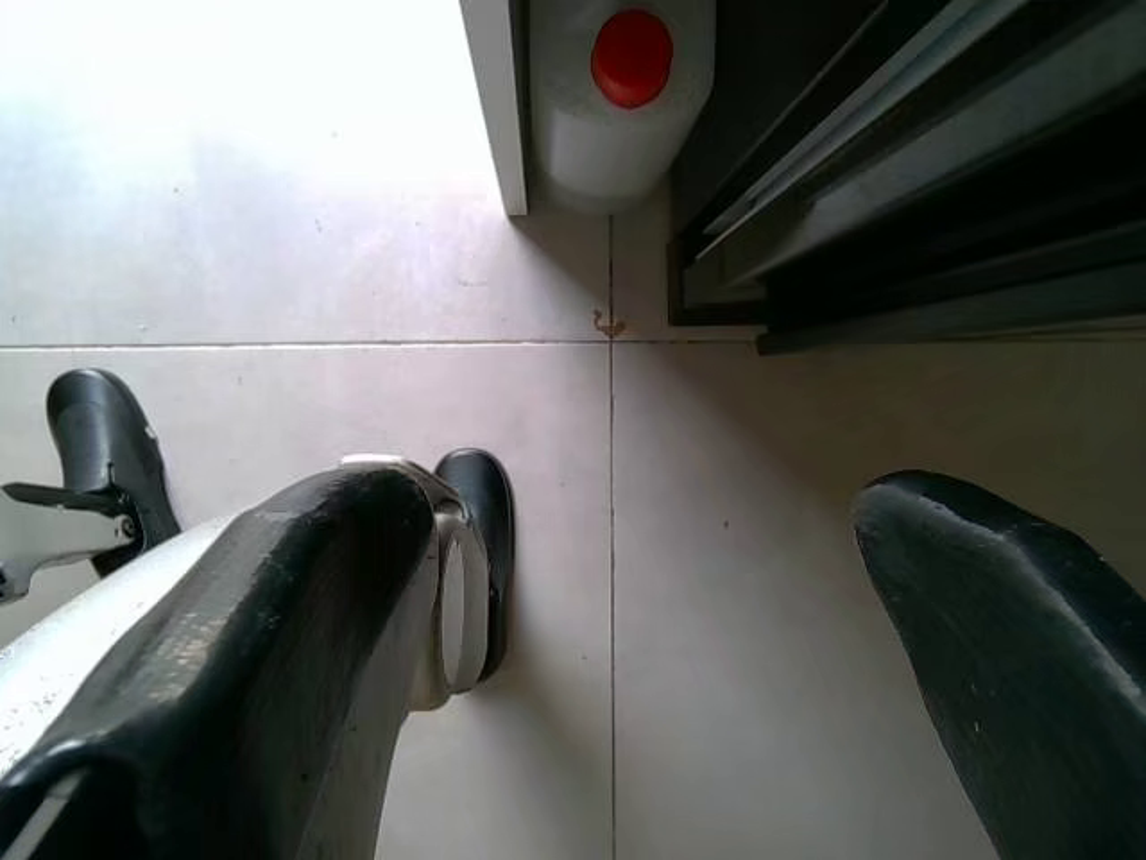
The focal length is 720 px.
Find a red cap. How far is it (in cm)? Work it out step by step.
Location: (616, 81)
Opposite edges: (592, 48), (671, 68)
Size in pixels = sqrt((671 - 592)^2 + (68 - 48)^2) = 81 px
Physical size: about 4.4 cm
Depth = focal length * physical size / size in pixels = 720 * 4.4 / 81 = 39.1 cm
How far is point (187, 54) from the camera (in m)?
0.576
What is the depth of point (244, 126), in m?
0.583
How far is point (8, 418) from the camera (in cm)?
59.7
